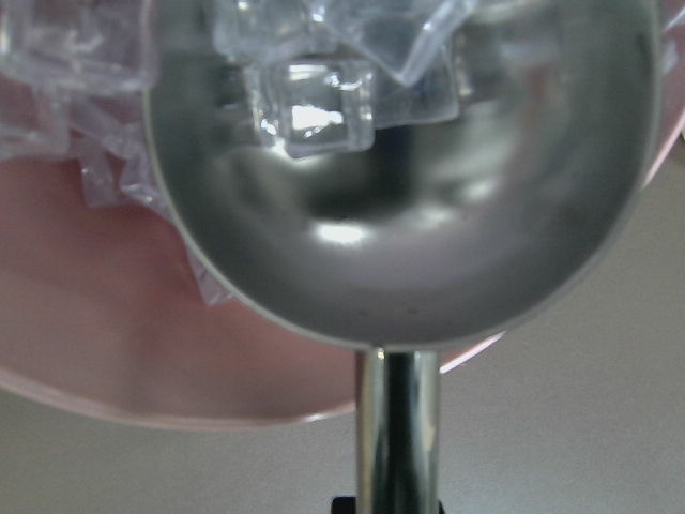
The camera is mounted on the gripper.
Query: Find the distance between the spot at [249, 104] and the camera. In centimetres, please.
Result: 11.9 cm
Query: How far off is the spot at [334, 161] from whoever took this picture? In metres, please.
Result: 0.123 m
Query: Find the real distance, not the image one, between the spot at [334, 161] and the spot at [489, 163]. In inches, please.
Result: 1.5 in
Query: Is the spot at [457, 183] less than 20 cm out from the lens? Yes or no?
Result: yes
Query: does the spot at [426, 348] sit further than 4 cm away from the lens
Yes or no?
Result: yes
